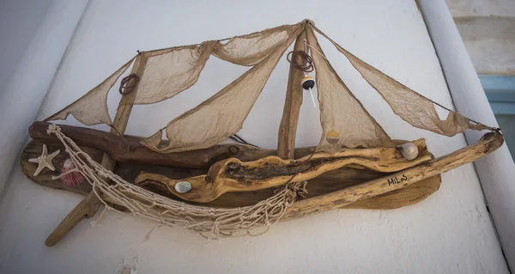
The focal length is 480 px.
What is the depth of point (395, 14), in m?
1.25
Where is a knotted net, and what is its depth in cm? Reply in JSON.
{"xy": [178, 209], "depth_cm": 82.5}
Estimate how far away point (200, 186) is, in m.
0.84
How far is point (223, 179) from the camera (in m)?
0.83
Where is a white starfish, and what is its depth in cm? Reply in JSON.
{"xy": [45, 161], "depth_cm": 92.5}
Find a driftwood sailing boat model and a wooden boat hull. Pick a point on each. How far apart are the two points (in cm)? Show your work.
Driftwood sailing boat model: at (241, 168), depth ≈ 83.8 cm
Wooden boat hull: at (209, 156), depth ≈ 88.4 cm
Offset across the image ≈ 6.3 cm
Depth offset = 88.4 − 83.8 = 4.6 cm
Total distance = √(offset across the image² + depth offset²) = √(6.3² + 4.6²) = 7.8 cm
